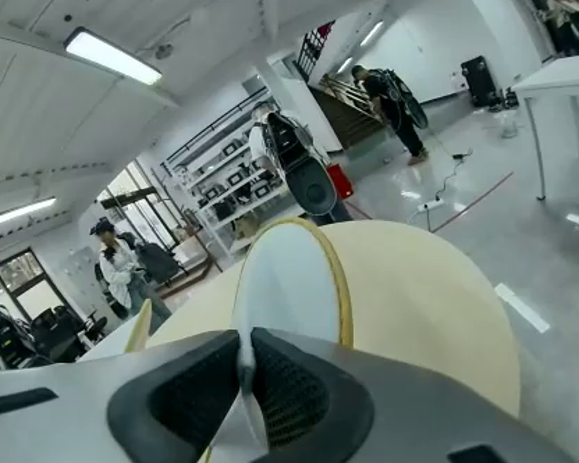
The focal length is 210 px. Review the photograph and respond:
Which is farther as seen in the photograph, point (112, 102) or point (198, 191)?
point (198, 191)

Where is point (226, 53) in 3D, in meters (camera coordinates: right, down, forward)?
(-0.849, -2.684, 2.459)

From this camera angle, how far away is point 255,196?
10.360ft

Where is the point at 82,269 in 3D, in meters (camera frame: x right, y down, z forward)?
(-3.885, 0.778, 2.823)

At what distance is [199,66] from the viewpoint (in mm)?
2365

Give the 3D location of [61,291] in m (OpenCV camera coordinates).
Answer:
(-4.126, 1.191, 2.457)

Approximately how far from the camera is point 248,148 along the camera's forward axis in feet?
9.531

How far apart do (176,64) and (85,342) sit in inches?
133.08

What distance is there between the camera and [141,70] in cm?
134.0

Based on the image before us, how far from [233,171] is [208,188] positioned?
54.3cm

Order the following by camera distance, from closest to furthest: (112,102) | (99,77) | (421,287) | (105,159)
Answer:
(421,287)
(99,77)
(112,102)
(105,159)

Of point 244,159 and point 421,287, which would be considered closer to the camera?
point 421,287

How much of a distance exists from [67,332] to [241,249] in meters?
2.644

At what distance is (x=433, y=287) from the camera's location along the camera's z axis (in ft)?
1.182

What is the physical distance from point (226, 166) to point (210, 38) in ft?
5.946

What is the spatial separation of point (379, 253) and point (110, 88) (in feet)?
9.555

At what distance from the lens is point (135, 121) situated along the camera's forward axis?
97.78 inches

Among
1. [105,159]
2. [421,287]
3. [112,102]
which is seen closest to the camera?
[421,287]

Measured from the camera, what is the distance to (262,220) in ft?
11.924

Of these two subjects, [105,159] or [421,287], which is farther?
[105,159]

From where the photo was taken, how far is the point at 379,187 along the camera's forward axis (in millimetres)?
2762

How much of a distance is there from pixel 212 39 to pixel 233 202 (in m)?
2.389

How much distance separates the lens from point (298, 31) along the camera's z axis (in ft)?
8.293
